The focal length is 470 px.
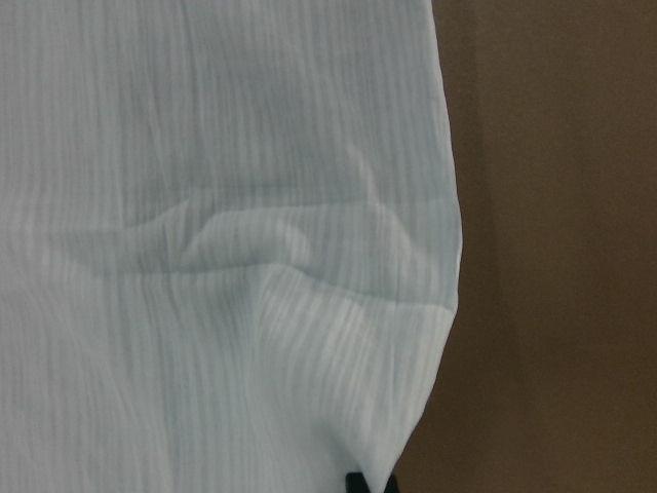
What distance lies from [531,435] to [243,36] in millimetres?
202

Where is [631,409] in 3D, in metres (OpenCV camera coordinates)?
(0.120, 0.065, 0.188)

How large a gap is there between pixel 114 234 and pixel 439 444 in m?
0.160

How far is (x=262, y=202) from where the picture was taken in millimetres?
198

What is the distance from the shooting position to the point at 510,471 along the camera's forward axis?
0.620ft

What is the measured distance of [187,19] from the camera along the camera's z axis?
203mm

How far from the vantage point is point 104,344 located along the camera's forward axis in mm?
199

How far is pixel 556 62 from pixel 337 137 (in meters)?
0.097

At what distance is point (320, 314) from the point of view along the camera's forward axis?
18.1 centimetres

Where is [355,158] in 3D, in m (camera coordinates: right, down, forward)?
(0.011, -0.036, 0.196)

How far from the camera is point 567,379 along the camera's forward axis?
0.190 m

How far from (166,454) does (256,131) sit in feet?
0.455

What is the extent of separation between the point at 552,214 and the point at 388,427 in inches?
4.26

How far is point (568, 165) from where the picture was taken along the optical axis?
0.636 feet

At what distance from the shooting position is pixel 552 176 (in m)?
0.194

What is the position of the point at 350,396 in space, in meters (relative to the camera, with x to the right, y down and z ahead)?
(0.007, 0.051, 0.161)

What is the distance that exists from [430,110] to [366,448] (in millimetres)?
132

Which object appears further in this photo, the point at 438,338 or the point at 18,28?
the point at 18,28

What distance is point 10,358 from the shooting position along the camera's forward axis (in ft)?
0.661
